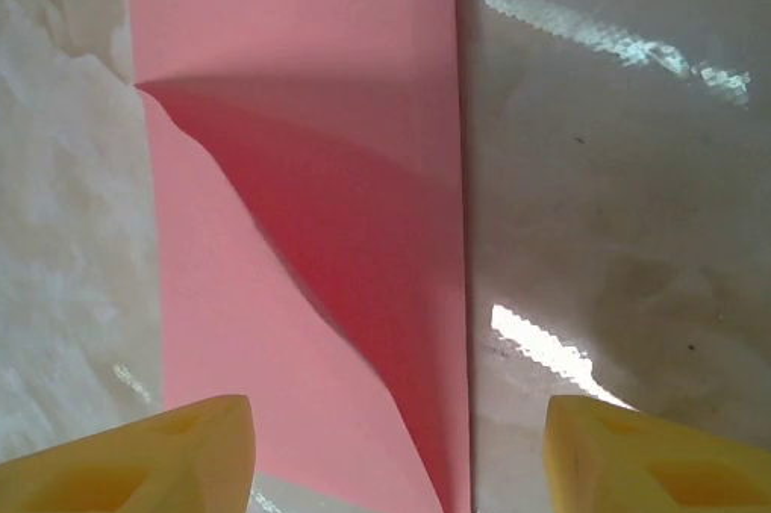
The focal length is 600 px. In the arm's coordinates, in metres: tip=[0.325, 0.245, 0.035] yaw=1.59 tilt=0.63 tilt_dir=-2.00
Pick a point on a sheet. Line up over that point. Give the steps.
Sheet: pixel (306, 11)
Where the gripper would land: (471, 363)
Gap right in the picture ≈ -0.036 m
Gap up in the picture ≈ 0.066 m
Picture right, in the arm's axes = (cos(yaw), sin(yaw)) = (cos(1.59), sin(1.59)) = (-0.019, 1.000)
Picture up, in the arm's axes = (-sin(yaw), cos(yaw)) = (-1.000, -0.019)
Move = gap right · picture right + gap up · picture up = -0.036 · (-0.019, 1.000) + 0.066 · (-1.000, -0.019) = (-0.065, -0.037) m
Target = tip + move = (0.325, 0.245) + (-0.065, -0.037) = (0.260, 0.208) m
Length of the move = √((-0.065)² + (-0.037)²) = 0.075 m
Lined up before the move (within 0.02 m)? 0.075 ≥ 0.02, so no
